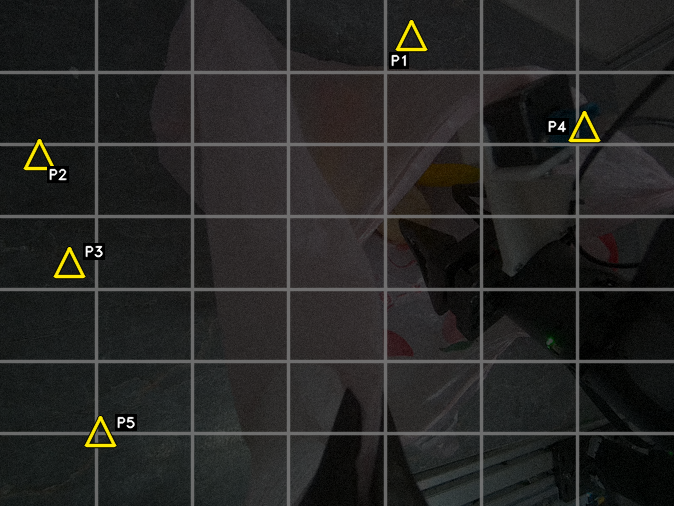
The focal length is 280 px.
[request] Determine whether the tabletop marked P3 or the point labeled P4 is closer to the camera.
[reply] The point labeled P4
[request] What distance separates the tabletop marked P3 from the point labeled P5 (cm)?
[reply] About 13.0cm
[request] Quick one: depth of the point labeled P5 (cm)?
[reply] About 25.2cm
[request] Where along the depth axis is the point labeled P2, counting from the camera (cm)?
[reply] About 25.7cm
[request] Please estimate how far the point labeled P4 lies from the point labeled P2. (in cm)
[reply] About 38.2cm
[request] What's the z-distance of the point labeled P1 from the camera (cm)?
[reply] About 40.6cm
